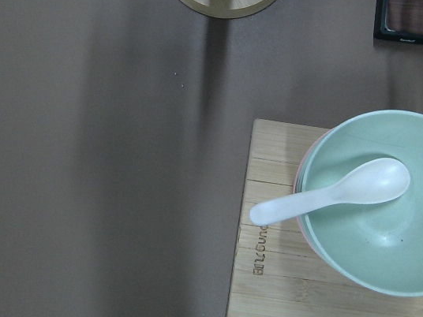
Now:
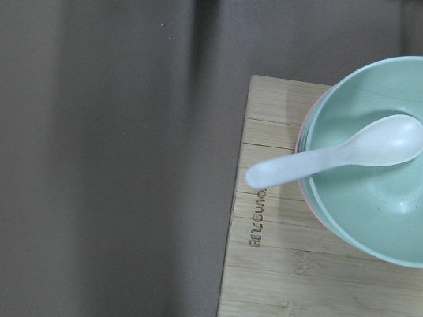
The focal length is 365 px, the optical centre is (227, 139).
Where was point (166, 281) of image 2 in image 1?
[177, 306]
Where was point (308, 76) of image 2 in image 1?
[306, 119]
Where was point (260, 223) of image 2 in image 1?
[263, 253]
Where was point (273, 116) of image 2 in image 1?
[274, 155]
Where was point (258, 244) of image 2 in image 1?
[261, 273]
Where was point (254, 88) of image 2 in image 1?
[257, 131]
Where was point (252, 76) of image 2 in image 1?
[255, 120]
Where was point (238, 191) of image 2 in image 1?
[243, 223]
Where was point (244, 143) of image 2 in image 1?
[248, 179]
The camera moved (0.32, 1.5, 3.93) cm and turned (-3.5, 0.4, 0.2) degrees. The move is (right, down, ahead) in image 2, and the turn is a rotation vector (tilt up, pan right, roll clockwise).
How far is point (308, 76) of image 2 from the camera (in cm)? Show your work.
In image 1: (306, 119)
Lens distortion: small
Corrected for the turn = (306, 119) rotated by (3.5, -0.4, -0.2) degrees = (304, 96)
Parallax in y = 96 - 76 = 20 px
Pixels from centre = 96 - 139 = -43 px
Depth = (focal length * move down - pixels from centre * move ahead) / parallax = (365 * 1.5 - (-43) * 3.93) / 20 = (547.5 - (-168.99)) / 20 = 716.49 / 20 = 35.8 cm
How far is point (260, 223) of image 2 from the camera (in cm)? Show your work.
In image 1: (263, 253)
Lens distortion: small
Corrected for the turn = (263, 253) rotated by (3.5, -0.4, -0.2) degrees = (260, 229)
Parallax in y = 229 - 223 = 6 px, too small to triangulate
Depth by eye ~ 33.3 cm
